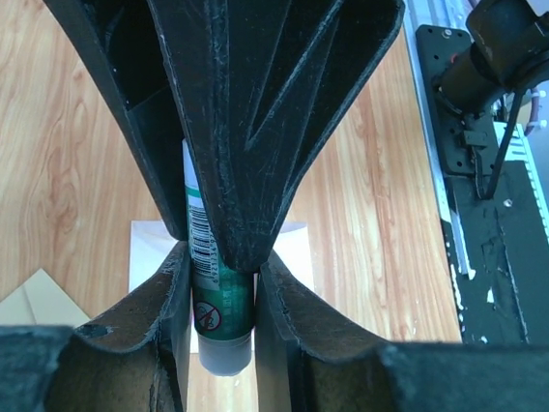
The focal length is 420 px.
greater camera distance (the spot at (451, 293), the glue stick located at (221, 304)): spot at (451, 293)
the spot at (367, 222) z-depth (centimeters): 42
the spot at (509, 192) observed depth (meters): 0.48
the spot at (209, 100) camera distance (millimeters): 82
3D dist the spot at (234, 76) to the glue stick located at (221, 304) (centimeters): 6
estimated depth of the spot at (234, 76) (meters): 0.08
